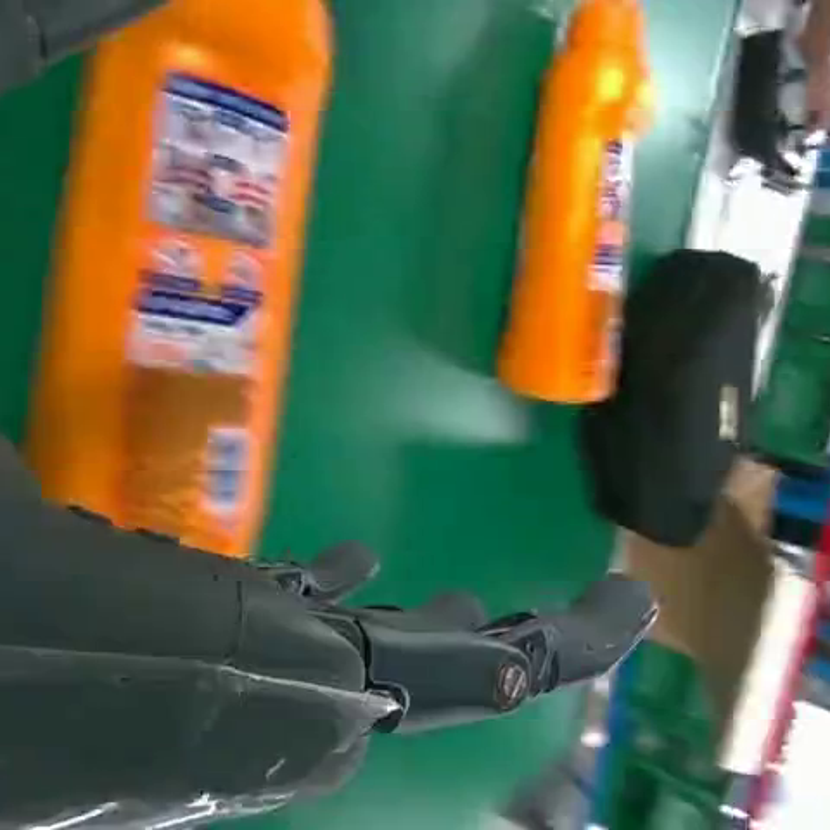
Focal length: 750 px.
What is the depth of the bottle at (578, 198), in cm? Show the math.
True span ≈ 7.0 cm
Edges: (530, 190), (629, 207)
Apparent span = √((629 - 530)² + (207 - 190)²) = 100 px
Distance from the camera = focal length × true span / apparent span = 750 × 7.0 / 100 = 52.5 cm
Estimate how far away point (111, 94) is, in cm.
26.3
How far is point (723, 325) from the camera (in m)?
0.698
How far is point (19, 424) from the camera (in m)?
0.296
